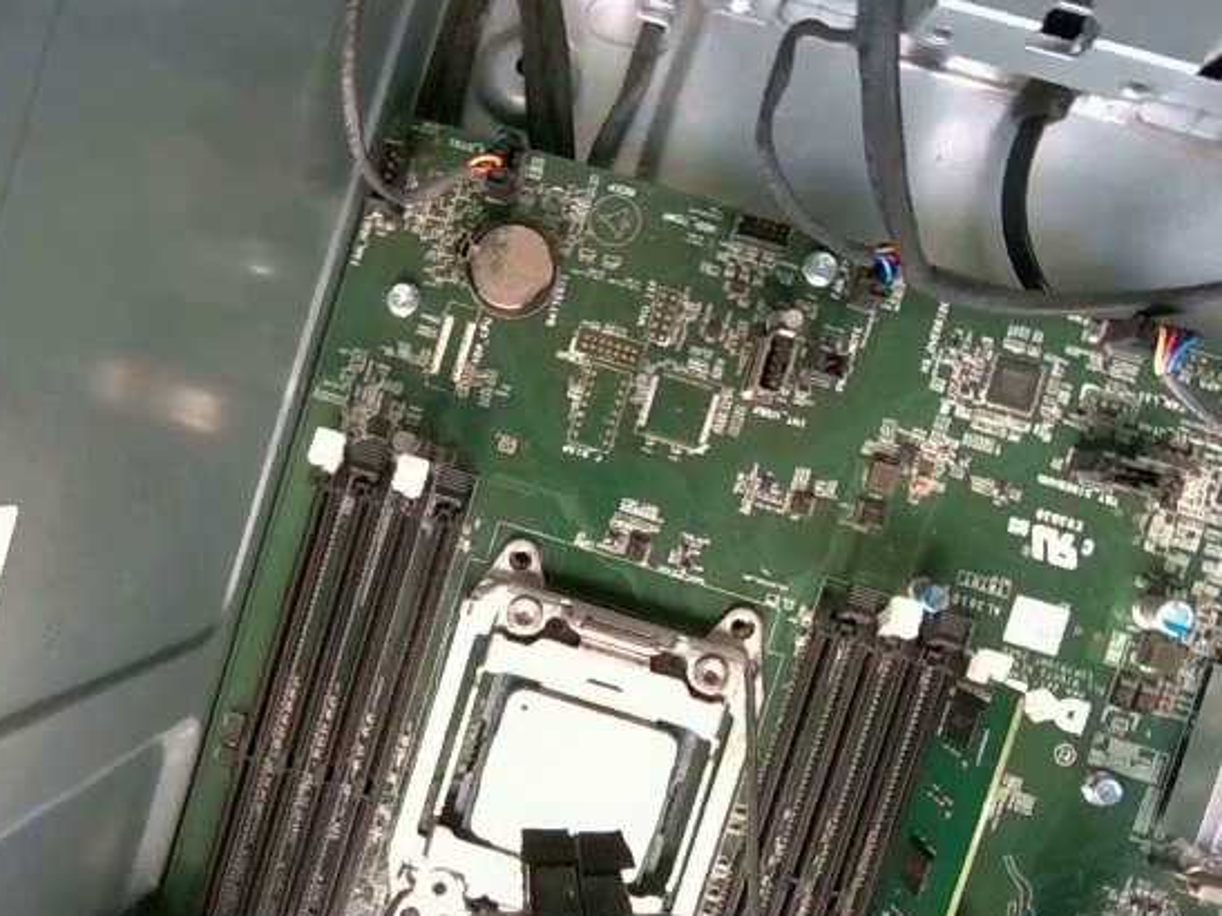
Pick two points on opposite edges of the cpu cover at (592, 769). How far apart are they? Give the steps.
True size ~ 8.1 cm
Opposite edges: (424, 724), (745, 811)
Size in the image = sqrt((745 - 424)**2 + (811 - 724)**2) = 333 px
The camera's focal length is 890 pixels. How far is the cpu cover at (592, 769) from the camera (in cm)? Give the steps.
Depth = focal length * true size / size in the image = 890 * 8.1 / 333 = 21.6 cm
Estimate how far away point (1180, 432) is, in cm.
20.6
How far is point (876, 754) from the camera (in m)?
0.21
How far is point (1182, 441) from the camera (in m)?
0.21
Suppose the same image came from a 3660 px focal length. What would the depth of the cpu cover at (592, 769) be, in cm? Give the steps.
Depth = focal length * true size / size in the image = 3660 * 8.1 / 333 = 89.0 cm
